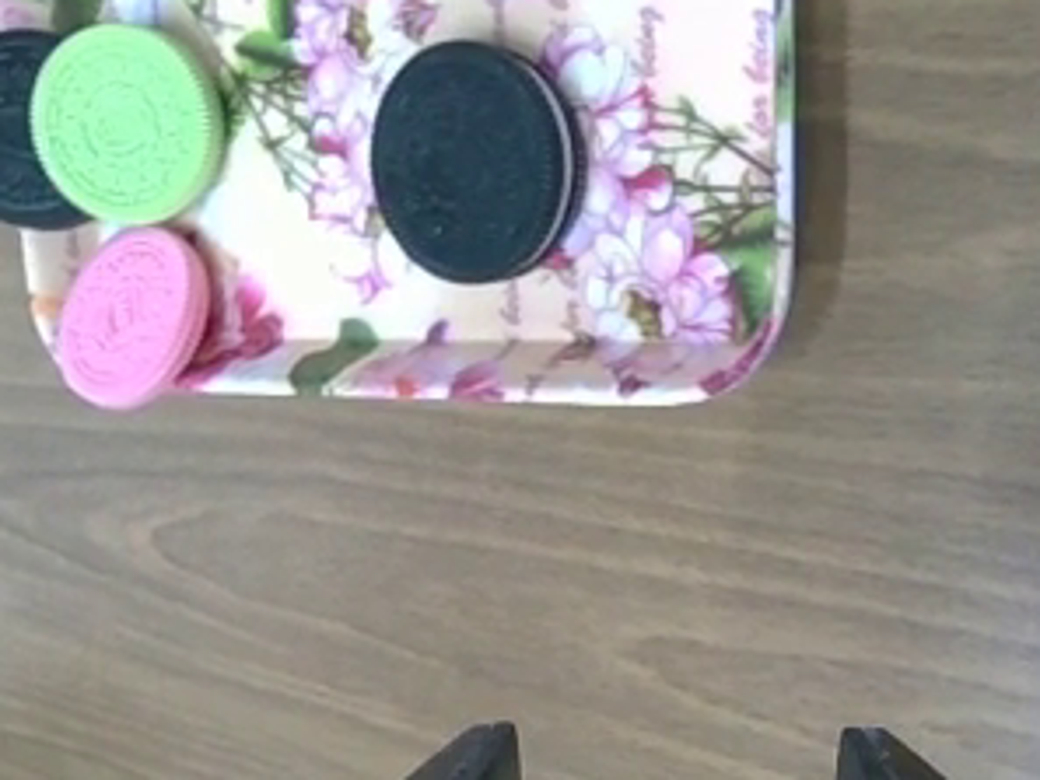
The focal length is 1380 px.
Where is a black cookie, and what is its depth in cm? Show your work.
Position in the image: (477, 159)
Endpoints: (477, 43), (477, 285)
Apparent span = 285 - 43 = 242 px
Real span ~ 4.5 cm
Distance = focal length * real span / apparent span = 1380 * 4.5 / 242 = 25.7 cm
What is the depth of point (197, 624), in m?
0.358
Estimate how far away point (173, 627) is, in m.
0.364
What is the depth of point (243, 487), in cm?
33.9
